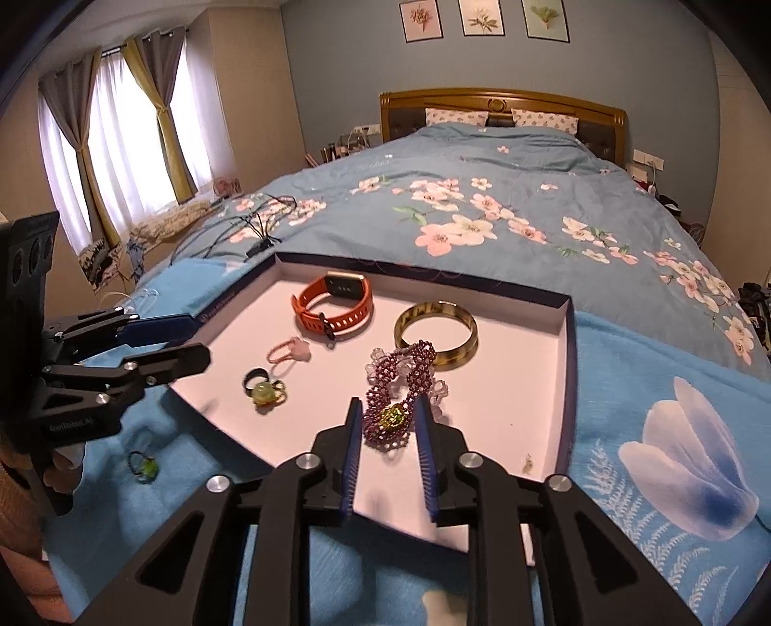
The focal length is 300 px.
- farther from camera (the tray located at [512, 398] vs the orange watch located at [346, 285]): the orange watch
